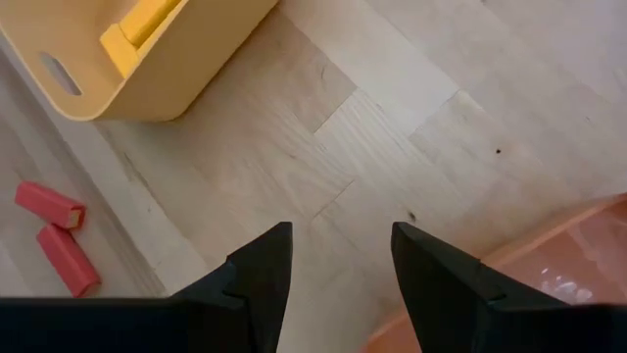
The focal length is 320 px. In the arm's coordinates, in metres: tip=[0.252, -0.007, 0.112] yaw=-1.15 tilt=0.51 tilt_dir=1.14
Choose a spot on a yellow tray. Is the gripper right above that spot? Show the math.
Yellow tray: pixel (53, 28)
Spot straight below the gripper: (388, 207)
Error right in the picture ≈ -0.252 m
Error up in the picture ≈ 0.137 m
Picture right, in the arm's axes = (cos(yaw), sin(yaw)) = (cos(-1.15), sin(-1.15)) = (0.408, -0.913)
Picture up, in the arm's axes = (-sin(yaw), cos(yaw)) = (0.913, 0.408)
Move = error right × picture right + error up × picture up = -0.252 × (0.408, -0.913) + 0.137 × (0.913, 0.408) = (0.022, 0.286) m
Goal = tip + move = (0.252, -0.007) + (0.022, 0.286) = (0.274, 0.279) m
Length of the move = √(0.022² + 0.286²) = 0.287 m
Lined up (within 0.02 m)? 0.287 ≥ 0.02, so no
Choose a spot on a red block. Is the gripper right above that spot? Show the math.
Red block: pixel (69, 259)
Spot straight below the gripper: (388, 207)
Error right in the picture ≈ -0.286 m
Error up in the picture ≈ -0.056 m
Picture right, in the arm's axes = (cos(yaw), sin(yaw)) = (cos(-1.15), sin(-1.15)) = (0.408, -0.913)
Picture up, in the arm's axes = (-sin(yaw), cos(yaw)) = (0.913, 0.408)
Move = error right × picture right + error up × picture up = -0.286 × (0.408, -0.913) + (-0.056) × (0.913, 0.408) = (-0.168, 0.238) m
Goal = tip + move = (0.252, -0.007) + (-0.168, 0.238) = (0.084, 0.231) m
Length of the move = √((-0.168)² + 0.238²) = 0.291 m
Lined up (within 0.02 m)? 0.291 ≥ 0.02, so no
